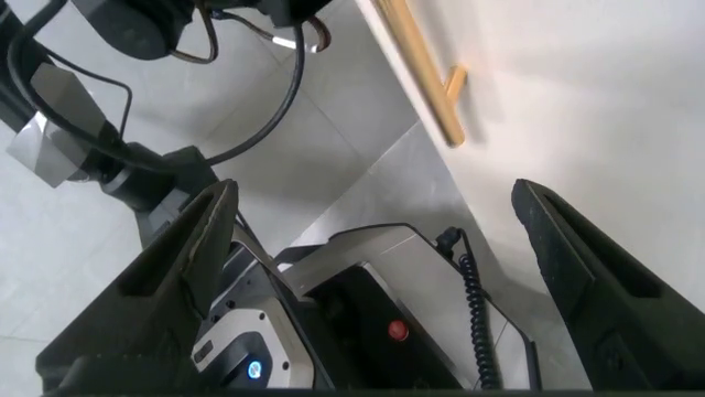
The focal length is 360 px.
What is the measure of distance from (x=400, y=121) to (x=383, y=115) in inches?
2.48

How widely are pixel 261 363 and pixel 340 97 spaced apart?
58.8 cm

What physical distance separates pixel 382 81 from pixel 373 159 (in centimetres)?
22.0

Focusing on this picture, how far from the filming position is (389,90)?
87.2 cm

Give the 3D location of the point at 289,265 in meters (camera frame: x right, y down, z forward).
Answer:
(-0.150, 0.162, 0.879)

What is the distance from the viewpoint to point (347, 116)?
860 mm

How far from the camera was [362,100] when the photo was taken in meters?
0.85

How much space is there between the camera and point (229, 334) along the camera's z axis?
1.437ft

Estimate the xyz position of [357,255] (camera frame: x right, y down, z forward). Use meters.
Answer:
(0.014, 0.124, 0.788)

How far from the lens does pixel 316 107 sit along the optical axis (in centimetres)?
80.6

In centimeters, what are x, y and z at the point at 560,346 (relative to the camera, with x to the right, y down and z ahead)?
(36.3, 25.8, 62.4)

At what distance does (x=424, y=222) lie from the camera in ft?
2.78

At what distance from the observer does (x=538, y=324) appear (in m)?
0.65

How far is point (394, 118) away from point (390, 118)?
15 mm

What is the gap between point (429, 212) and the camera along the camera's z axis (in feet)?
2.79

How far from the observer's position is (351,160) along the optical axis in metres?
0.96
